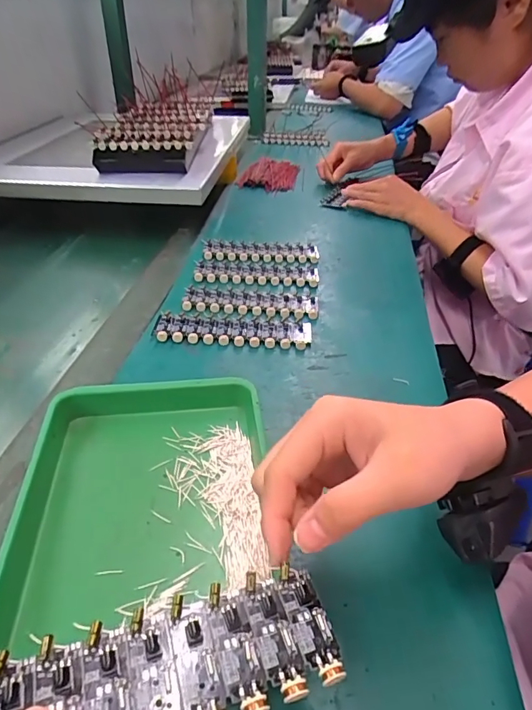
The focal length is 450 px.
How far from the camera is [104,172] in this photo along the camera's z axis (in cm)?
68.9

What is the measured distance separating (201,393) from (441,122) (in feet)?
2.453

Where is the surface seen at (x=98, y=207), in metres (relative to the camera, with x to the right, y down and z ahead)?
(-0.247, -0.218, 0.672)

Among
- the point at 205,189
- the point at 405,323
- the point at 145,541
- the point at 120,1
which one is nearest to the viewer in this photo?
the point at 145,541

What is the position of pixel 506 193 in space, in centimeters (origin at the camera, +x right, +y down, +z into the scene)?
(30.4, -20.4, 57.5)

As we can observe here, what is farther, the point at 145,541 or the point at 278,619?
the point at 145,541

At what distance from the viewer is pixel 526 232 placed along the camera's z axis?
22.21 inches

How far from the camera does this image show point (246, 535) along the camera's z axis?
11.51 inches

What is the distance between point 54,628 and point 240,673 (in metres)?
0.139

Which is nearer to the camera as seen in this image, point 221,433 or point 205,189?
point 221,433

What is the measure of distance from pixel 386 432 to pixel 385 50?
2.008 ft

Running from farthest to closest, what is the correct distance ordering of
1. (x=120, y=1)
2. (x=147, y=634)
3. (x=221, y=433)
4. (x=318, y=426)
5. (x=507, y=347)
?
1. (x=120, y=1)
2. (x=507, y=347)
3. (x=221, y=433)
4. (x=318, y=426)
5. (x=147, y=634)

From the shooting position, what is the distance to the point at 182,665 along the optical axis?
16.9 cm

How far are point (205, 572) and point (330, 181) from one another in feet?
2.405

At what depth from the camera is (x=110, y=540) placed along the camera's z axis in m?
0.290

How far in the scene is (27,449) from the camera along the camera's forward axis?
0.353m

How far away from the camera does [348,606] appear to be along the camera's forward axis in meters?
0.269

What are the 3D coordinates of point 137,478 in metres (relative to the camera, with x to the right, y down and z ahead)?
(-0.093, 0.089, 0.327)

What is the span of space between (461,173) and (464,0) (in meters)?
0.225

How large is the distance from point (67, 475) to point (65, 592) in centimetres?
8.5

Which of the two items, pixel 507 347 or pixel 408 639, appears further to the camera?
pixel 507 347

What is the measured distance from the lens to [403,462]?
197 millimetres

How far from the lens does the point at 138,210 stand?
2.211 ft
